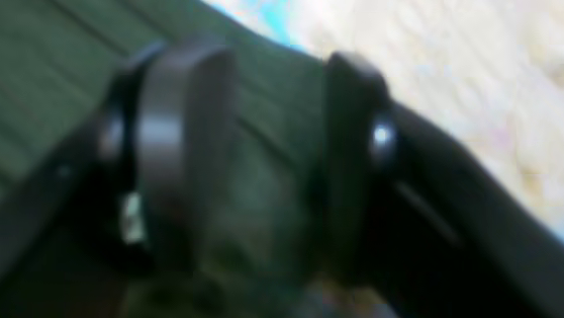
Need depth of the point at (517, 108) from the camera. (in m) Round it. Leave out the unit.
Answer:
0.18
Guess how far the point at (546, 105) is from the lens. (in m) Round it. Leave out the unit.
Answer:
0.18
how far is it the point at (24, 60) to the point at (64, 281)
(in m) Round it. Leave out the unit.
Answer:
0.14
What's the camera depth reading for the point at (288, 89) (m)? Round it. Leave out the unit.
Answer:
0.18
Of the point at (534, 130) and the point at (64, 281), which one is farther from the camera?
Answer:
point at (534, 130)
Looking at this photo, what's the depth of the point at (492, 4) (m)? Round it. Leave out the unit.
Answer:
0.18
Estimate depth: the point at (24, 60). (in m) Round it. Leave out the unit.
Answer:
0.19
